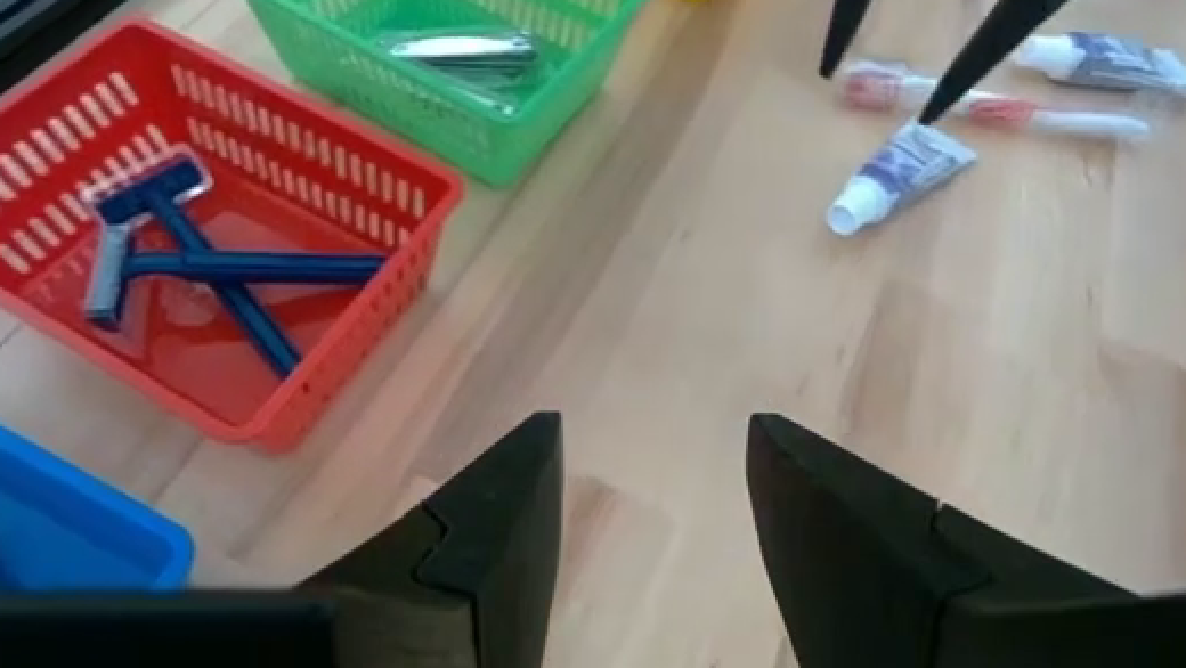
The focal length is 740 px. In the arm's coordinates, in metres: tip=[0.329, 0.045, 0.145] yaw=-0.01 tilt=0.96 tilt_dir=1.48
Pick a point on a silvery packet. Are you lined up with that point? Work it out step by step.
Silvery packet: at (459, 55)
Where the gripper would land if it went straight down: (571, 653)
Offset right in the image ≈ -0.061 m
Offset up in the image ≈ 0.253 m
Image right, in the arm's axes = (cos(yaw), sin(yaw)) = (cos(-0.01), sin(-0.01)) = (1.000, -0.010)
Image up, in the arm's axes = (-sin(yaw), cos(yaw)) = (0.010, 1.000)
Move = offset right · image right + offset up · image up = -0.061 · (1.000, -0.010) + 0.253 · (0.010, 1.000) = (-0.058, 0.254) m
Goal = tip + move = (0.329, 0.045) + (-0.058, 0.254) = (0.271, 0.299) m
Length of the move = √((-0.058)² + 0.254²) = 0.261 m
Lined up (within 0.02 m)? 0.261 ≥ 0.02, so no
